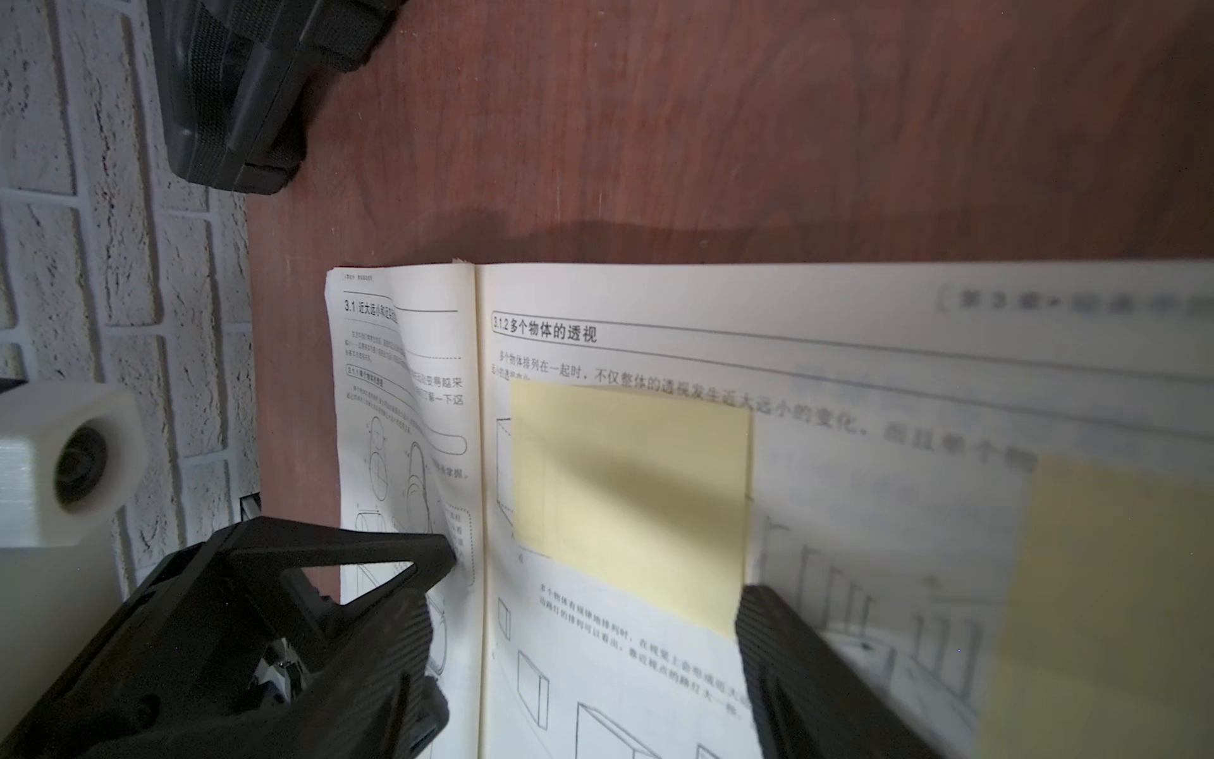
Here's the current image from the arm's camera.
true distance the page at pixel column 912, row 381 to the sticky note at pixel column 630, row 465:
2.6in
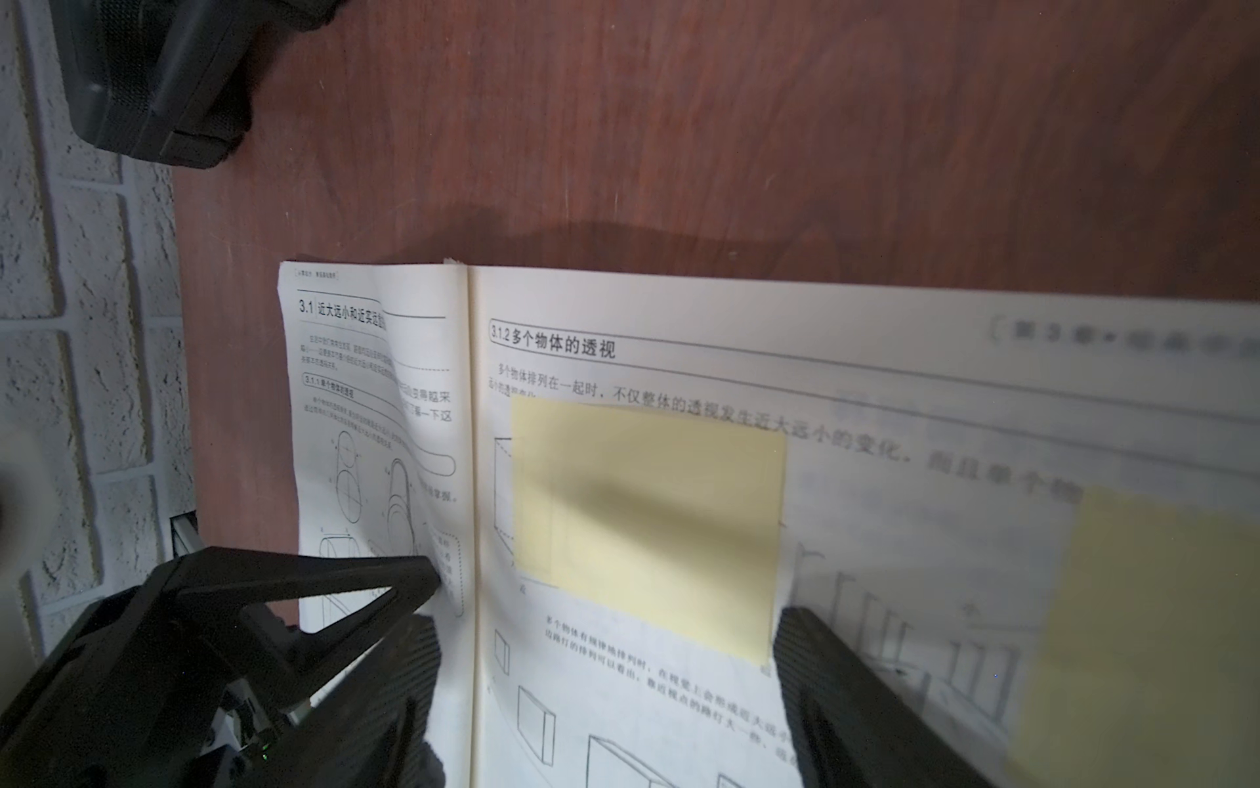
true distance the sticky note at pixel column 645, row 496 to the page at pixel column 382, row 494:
5.8in
